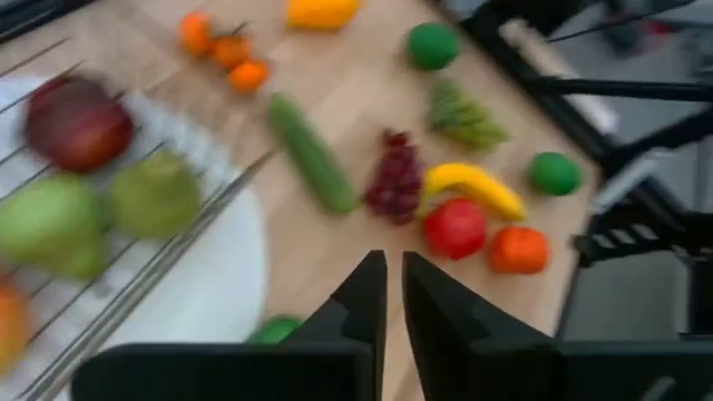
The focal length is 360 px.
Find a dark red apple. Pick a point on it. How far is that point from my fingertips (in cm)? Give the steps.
Where the fingertips would meet: at (392, 267), depth: about 11.0 cm
Dark red apple: at (78, 121), depth: about 29.3 cm
Ahead = object depth - fingertip depth = 29.3 - 11.0 = 18.3 cm
Right of the fingertips: about -24.0 cm
Down from the fingertips: about -8.6 cm
Distance = sqrt(ahead^2 + right^2 + down^2) = sqrt(18.3^2 + (-24.0)^2 + (-8.6)^2) = 31.4 cm
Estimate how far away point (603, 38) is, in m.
2.831
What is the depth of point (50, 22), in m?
0.369
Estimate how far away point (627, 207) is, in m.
0.734
